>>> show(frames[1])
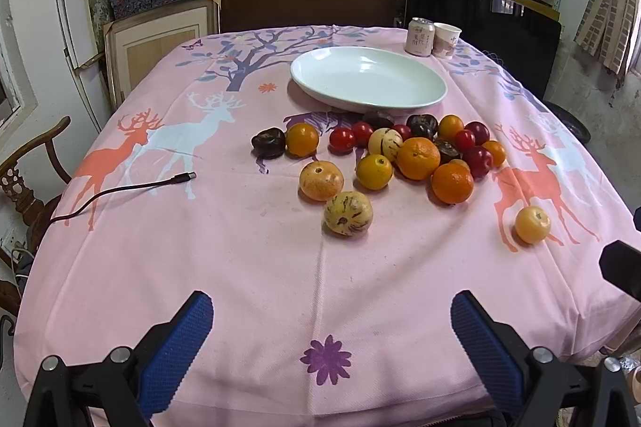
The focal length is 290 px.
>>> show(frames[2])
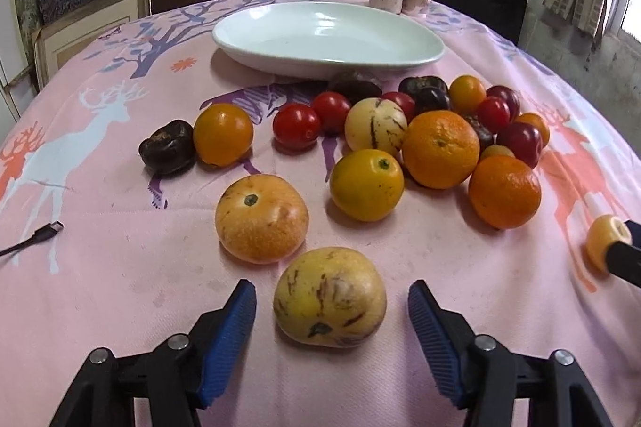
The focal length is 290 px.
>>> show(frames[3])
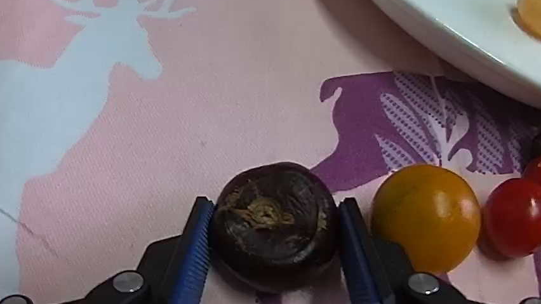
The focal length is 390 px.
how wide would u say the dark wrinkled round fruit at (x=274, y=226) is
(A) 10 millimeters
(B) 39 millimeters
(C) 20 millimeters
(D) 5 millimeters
B
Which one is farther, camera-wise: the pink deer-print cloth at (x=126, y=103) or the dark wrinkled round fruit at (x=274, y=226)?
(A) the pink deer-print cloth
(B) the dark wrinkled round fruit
A
